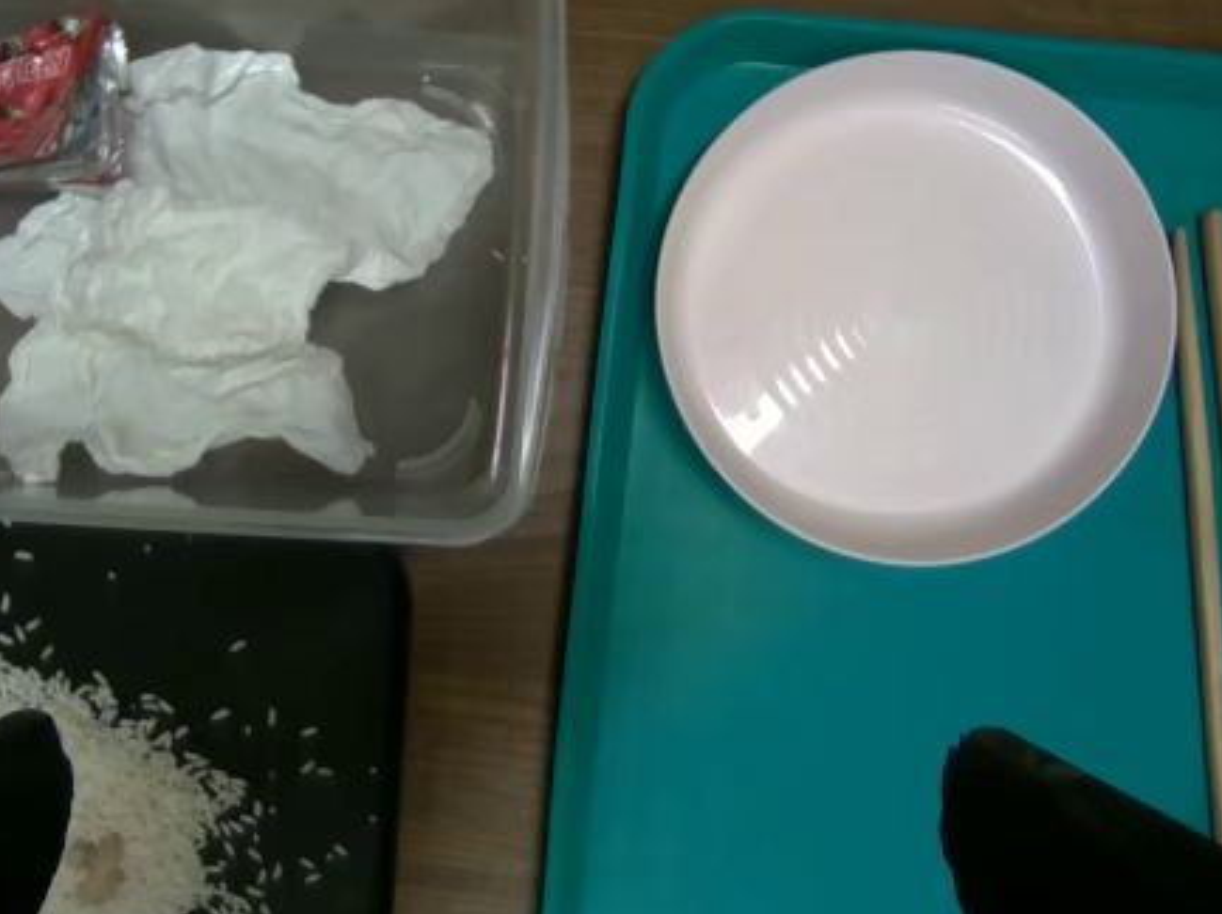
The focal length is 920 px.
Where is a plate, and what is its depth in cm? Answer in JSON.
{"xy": [918, 266], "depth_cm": 34.8}
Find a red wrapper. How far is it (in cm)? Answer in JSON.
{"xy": [9, 122], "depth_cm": 31.7}
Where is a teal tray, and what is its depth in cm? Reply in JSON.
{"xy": [785, 667], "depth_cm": 34.7}
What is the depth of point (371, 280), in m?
0.324
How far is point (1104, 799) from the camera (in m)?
0.075
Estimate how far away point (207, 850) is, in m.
0.343
